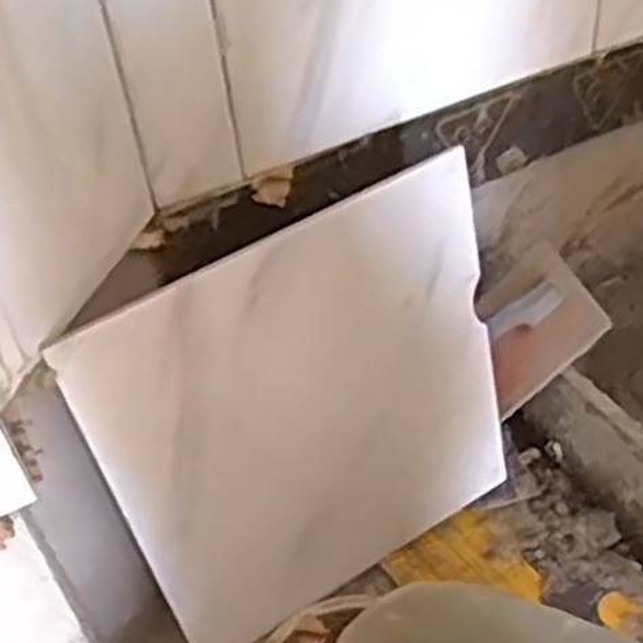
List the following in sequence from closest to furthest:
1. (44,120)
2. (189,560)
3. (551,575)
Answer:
(44,120) < (189,560) < (551,575)

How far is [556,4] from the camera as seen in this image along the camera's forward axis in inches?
37.62

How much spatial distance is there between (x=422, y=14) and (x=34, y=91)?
14.29 inches

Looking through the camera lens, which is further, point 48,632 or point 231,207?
point 231,207

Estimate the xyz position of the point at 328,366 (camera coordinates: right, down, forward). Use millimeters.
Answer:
(8, 46, 953)

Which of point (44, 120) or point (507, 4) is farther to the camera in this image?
point (507, 4)

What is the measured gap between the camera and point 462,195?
888 millimetres

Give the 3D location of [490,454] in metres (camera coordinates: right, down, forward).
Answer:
(0.188, 0.148, 1.049)

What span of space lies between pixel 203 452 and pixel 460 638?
31.5cm

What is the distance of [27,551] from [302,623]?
34.9 cm

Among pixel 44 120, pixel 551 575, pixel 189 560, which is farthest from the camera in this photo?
pixel 551 575

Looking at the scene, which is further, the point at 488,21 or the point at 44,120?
the point at 488,21

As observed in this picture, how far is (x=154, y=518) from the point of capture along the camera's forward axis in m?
0.83

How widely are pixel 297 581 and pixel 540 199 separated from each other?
20.96 inches

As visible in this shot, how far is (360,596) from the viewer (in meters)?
0.98

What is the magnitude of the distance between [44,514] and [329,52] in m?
0.47

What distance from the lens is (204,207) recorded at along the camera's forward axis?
89.9cm

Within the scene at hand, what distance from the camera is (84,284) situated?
0.79 m

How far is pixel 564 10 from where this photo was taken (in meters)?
0.97

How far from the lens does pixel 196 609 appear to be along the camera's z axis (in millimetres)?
908

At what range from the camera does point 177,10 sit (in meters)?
0.82

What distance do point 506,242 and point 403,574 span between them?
0.43 meters

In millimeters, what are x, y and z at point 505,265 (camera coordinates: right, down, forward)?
(226, -66, 1189)
